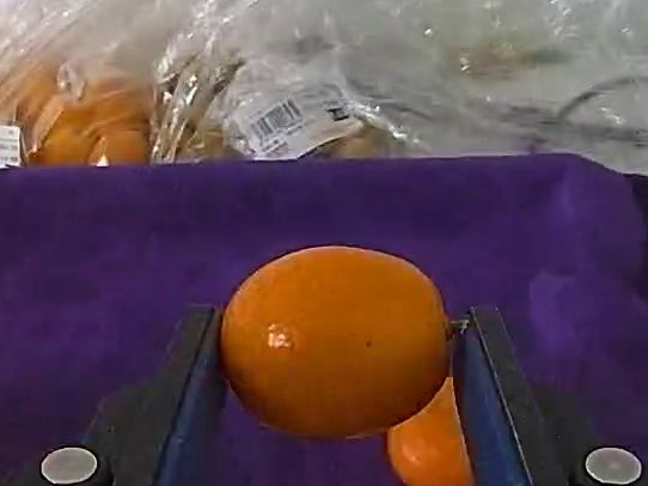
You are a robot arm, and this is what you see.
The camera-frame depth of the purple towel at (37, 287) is 0.312 metres.
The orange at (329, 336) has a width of 0.034 metres.
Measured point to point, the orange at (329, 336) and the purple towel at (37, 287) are 0.253 metres apart.
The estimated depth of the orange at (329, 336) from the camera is 0.104 metres.
